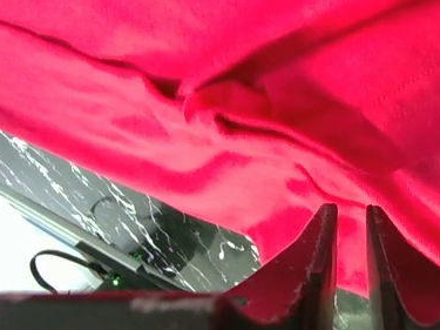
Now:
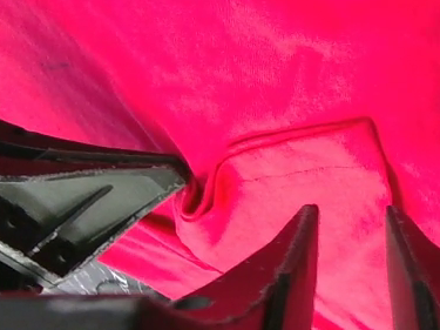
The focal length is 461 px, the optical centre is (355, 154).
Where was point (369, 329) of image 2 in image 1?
out of view
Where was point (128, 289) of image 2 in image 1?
[136, 216]
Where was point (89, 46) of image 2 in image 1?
out of view
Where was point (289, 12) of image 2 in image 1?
out of view
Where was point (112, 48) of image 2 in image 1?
out of view
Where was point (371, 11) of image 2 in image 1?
out of view
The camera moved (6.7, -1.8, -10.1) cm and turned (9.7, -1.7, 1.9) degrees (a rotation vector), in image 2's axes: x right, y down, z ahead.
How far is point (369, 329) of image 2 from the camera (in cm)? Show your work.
Match in image 1: out of view, so can't triangulate
Estimated depth: about 24.4 cm
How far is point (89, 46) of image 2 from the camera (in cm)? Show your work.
Match in image 1: out of view, so can't triangulate
Estimated depth: about 23.6 cm
